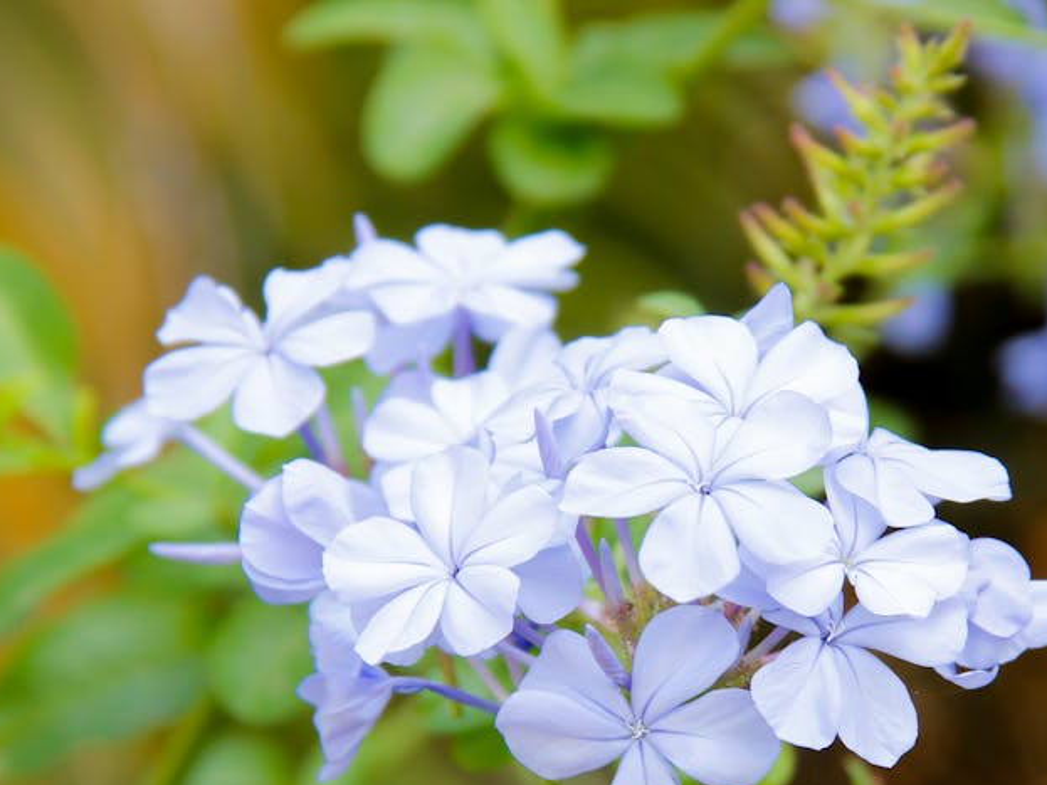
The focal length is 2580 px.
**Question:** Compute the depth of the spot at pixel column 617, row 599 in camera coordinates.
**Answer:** 9.9 inches

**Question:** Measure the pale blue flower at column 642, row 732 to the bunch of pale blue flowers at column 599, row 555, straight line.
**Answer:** 0.9 inches

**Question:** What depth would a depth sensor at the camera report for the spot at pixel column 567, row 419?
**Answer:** 9.5 inches

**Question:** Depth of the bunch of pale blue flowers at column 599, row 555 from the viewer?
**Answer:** 9.8 inches

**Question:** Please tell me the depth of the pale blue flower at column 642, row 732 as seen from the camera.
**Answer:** 9.2 inches

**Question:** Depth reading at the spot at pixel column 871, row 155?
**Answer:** 10.1 inches

